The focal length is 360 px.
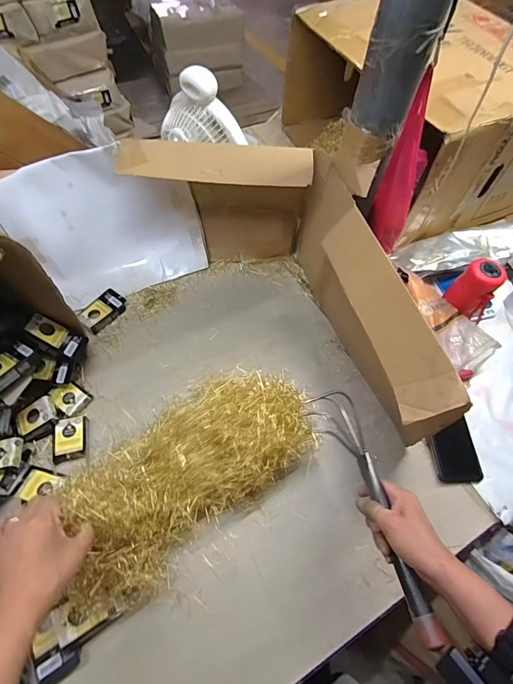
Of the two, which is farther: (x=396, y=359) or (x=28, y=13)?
(x=28, y=13)

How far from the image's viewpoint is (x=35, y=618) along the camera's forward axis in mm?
330

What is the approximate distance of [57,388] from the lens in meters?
0.651

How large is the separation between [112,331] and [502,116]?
2.899ft

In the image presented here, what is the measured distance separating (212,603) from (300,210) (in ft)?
2.537

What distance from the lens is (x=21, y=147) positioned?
1084mm

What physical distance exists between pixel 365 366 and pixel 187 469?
41.9 cm

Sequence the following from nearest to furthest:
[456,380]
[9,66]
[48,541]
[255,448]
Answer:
[48,541] < [456,380] < [255,448] < [9,66]

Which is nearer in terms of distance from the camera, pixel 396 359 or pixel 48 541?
pixel 48 541

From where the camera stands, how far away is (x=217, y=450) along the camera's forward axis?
52.5 cm

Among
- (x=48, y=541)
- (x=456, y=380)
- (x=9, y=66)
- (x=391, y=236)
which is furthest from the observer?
(x=9, y=66)

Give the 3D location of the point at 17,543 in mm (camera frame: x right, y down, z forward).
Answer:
(-238, 201, 358)

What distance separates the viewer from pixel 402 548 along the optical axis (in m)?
0.412

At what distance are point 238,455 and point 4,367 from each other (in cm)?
39.0

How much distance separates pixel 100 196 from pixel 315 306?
1.694 ft

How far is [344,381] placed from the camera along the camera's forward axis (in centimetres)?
72.4

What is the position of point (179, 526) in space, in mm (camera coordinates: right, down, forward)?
(-117, 281, 545)

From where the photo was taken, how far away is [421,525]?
0.420 m

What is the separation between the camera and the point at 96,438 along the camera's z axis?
2.119 feet

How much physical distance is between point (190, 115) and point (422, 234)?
0.630 meters

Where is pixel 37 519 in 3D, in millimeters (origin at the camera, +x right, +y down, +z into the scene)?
(-227, 184, 372)

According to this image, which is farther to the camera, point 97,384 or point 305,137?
point 305,137

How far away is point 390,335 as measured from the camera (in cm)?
52.9
